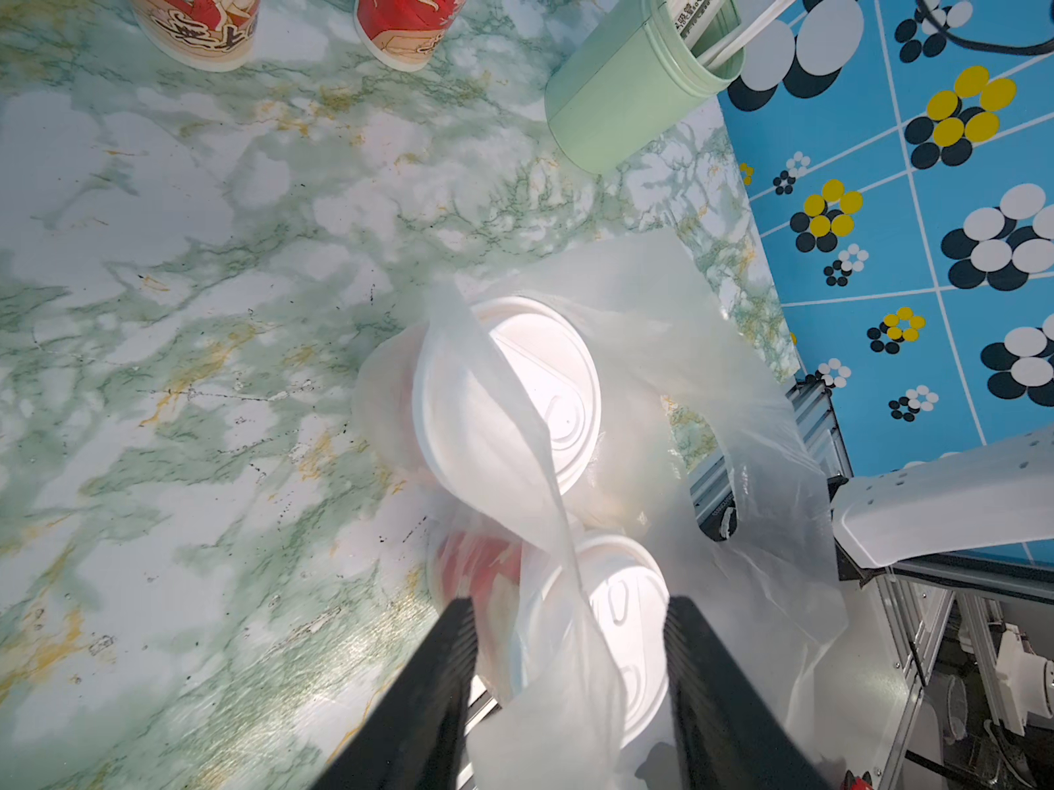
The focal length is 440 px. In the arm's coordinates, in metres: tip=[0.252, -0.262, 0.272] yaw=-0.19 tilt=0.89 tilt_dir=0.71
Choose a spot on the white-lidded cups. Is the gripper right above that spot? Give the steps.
White-lidded cups: pixel (560, 382)
Spot straight below the gripper: (331, 514)
Gap right in the picture ≈ 0.057 m
Gap up in the picture ≈ 0.064 m
Picture right, in the arm's axes = (cos(yaw), sin(yaw)) = (cos(-0.19), sin(-0.19)) = (0.982, -0.189)
Picture up, in the arm's axes = (-sin(yaw), cos(yaw)) = (0.189, 0.982)
Move = gap right * picture right + gap up * picture up = 0.057 * (0.982, -0.189) + 0.064 * (0.189, 0.982) = (0.068, 0.052) m
Target = tip + move = (0.252, -0.262) + (0.068, 0.052) = (0.320, -0.210) m
Length of the move = sqrt(0.068^2 + 0.052^2) = 0.086 m
Lined up (within 0.02 m)? 0.086 >= 0.02, so no
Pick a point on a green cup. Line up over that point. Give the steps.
Green cup: pixel (621, 103)
Spot straight below the gripper: (331, 514)
Gap right in the picture ≈ 0.193 m
Gap up in the picture ≈ 0.328 m
Picture right, in the arm's axes = (cos(yaw), sin(yaw)) = (cos(-0.19), sin(-0.19)) = (0.982, -0.189)
Picture up, in the arm's axes = (-sin(yaw), cos(yaw)) = (0.189, 0.982)
Move = gap right * picture right + gap up * picture up = 0.193 * (0.982, -0.189) + 0.328 * (0.189, 0.982) = (0.252, 0.286) m
Target = tip + move = (0.252, -0.262) + (0.252, 0.286) = (0.504, 0.024) m
Length of the move = sqrt(0.252^2 + 0.286^2) = 0.381 m
Lined up before moving (within 0.02 m)? 0.381 >= 0.02, so no
